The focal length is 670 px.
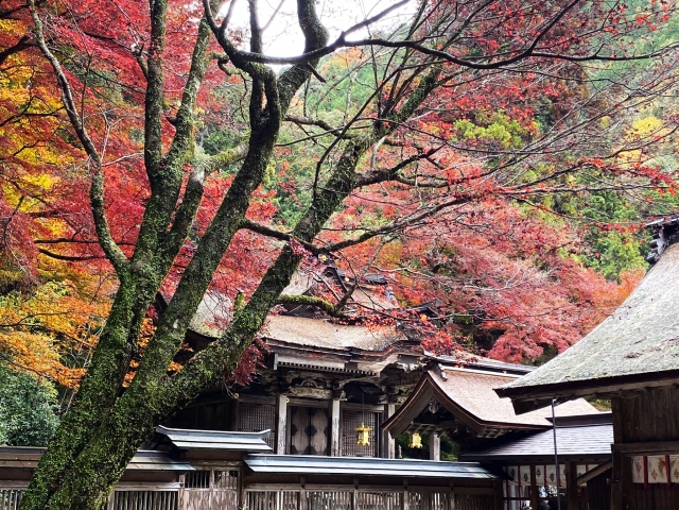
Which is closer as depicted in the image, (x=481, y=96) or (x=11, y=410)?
(x=481, y=96)

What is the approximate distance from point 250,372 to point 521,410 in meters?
6.56

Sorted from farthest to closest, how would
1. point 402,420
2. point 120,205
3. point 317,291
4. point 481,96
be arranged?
point 317,291
point 402,420
point 120,205
point 481,96

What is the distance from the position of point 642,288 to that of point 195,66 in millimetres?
7519

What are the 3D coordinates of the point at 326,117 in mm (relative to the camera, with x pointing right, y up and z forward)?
(-461, 4774, 23281)

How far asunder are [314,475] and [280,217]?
60.4 ft

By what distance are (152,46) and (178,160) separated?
4.09 feet

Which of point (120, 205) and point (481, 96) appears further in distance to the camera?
point (120, 205)

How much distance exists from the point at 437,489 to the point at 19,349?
8.21 m

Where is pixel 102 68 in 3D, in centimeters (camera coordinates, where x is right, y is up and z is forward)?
(-389, 306, 1100)

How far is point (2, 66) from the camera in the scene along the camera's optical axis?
1039 centimetres

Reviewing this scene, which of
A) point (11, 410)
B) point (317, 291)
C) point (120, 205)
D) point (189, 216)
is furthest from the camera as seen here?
point (317, 291)

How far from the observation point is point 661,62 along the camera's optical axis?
649 cm

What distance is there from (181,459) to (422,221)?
531 cm

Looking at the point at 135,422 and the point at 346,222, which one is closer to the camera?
the point at 135,422

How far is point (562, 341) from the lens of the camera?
2000 centimetres

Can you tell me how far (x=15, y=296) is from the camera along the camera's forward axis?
12805 mm

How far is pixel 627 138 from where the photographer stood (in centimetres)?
684

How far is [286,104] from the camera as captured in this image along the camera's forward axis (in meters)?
6.39

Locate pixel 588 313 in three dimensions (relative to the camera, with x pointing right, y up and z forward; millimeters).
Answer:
(7351, -1740, 19797)

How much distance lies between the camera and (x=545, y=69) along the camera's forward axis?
273 inches

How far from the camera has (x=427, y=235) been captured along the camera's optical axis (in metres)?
9.56

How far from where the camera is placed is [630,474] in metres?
8.77
